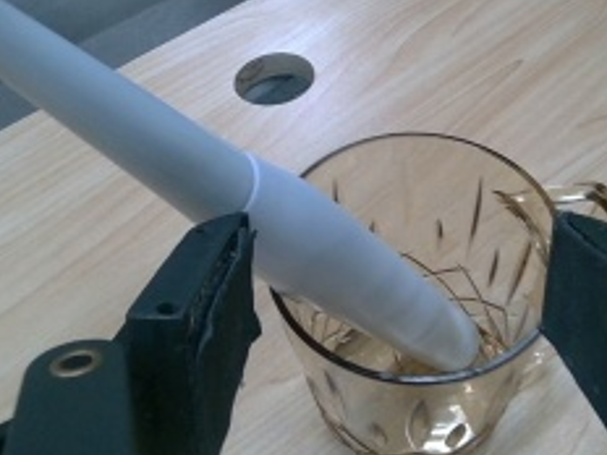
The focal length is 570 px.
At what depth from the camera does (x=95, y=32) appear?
1.50 meters

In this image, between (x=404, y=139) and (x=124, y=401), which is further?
(x=404, y=139)

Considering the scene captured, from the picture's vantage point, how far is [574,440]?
20.1 cm

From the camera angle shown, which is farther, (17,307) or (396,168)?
(17,307)

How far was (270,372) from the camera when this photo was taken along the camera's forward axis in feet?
0.77

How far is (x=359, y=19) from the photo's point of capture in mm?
376

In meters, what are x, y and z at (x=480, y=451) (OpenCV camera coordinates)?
(0.065, 0.082, 0.204)

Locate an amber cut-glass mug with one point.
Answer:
(438, 422)

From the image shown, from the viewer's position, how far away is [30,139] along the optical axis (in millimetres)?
342

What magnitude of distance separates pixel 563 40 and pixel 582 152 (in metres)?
0.10

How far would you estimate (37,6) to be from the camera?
63.43 inches

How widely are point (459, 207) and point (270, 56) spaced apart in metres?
0.22

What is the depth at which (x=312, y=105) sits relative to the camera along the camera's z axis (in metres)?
0.33

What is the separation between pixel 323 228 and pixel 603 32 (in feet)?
0.99

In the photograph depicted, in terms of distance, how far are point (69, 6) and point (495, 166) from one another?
5.571 ft

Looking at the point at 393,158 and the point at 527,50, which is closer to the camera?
the point at 393,158

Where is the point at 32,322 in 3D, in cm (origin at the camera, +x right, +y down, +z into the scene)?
(-12.2, 4.3, 26.5)

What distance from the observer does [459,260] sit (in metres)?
0.20

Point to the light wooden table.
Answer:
(600, 53)

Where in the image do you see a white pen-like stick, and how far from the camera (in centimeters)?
(153,158), 11.8 centimeters
